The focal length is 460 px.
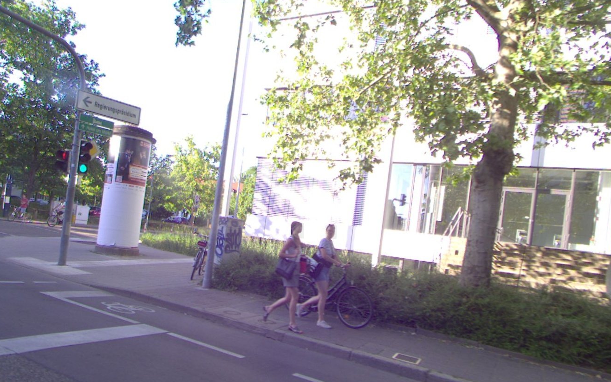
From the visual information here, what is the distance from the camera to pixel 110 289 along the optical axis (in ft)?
28.9

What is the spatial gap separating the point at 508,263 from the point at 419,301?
7335 mm

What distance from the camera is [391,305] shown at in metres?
8.54

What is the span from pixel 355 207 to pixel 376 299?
1415cm

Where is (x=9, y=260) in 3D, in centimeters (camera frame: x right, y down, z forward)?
(-751, 168, 1095)

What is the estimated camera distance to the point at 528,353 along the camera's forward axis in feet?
24.3

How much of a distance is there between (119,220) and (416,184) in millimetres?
13898

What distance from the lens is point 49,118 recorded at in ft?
105

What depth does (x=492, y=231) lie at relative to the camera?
8.34m

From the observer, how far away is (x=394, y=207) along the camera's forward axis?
23.9 metres

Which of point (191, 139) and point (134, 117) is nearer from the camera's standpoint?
point (134, 117)

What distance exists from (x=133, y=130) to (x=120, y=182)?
5.61 feet

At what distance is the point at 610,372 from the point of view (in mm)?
6984

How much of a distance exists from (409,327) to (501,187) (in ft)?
9.36

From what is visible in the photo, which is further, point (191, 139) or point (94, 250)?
point (191, 139)

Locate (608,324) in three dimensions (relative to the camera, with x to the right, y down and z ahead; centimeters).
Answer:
(463, 198, 731)

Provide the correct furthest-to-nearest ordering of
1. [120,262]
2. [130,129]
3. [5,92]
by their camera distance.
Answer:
[5,92] → [130,129] → [120,262]

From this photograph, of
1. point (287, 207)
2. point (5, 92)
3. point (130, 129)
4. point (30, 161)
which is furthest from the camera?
point (30, 161)

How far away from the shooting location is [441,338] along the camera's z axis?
312 inches

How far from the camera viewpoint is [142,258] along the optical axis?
14628 millimetres

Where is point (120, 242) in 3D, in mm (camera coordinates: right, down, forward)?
(-6086, 1610, 14520)

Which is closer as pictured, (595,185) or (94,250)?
(94,250)

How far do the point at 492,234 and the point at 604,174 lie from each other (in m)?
14.1
